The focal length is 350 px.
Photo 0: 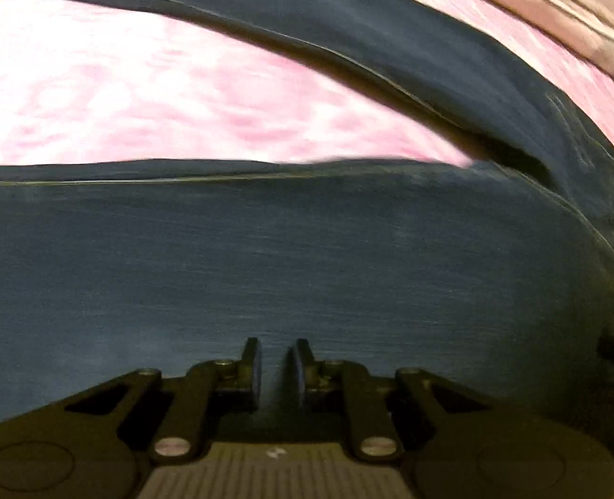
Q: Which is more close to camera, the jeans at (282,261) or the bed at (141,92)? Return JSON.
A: {"value": "jeans"}
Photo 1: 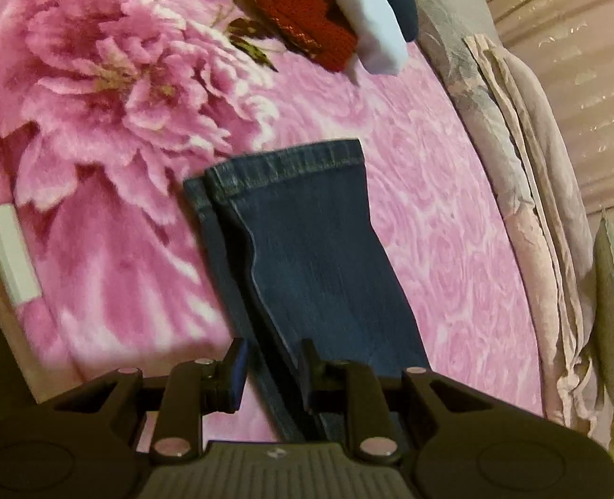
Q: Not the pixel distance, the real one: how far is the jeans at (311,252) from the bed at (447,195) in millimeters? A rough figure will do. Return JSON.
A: {"value_mm": 326}
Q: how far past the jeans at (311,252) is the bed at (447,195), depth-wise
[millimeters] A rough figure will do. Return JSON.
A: {"value_mm": 249}
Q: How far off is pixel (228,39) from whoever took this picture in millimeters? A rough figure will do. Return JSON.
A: {"value_mm": 246}
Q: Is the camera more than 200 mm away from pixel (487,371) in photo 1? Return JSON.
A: {"value": true}
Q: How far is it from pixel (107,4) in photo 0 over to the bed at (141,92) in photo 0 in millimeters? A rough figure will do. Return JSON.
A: {"value_mm": 140}
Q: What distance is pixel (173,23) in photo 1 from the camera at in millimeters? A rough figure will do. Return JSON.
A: {"value_mm": 211}
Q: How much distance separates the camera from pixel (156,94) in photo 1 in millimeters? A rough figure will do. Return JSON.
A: {"value_mm": 188}
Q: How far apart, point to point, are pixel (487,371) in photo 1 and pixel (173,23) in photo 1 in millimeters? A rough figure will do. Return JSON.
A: {"value_mm": 548}
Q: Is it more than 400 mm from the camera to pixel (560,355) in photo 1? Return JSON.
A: {"value": true}
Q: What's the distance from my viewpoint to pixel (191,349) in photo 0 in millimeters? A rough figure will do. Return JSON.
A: {"value_mm": 145}
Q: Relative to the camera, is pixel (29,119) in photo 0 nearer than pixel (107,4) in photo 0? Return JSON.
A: {"value": true}
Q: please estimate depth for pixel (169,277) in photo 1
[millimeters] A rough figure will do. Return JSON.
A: {"value_mm": 169}
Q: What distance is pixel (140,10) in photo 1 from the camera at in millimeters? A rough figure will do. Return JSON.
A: {"value_mm": 193}
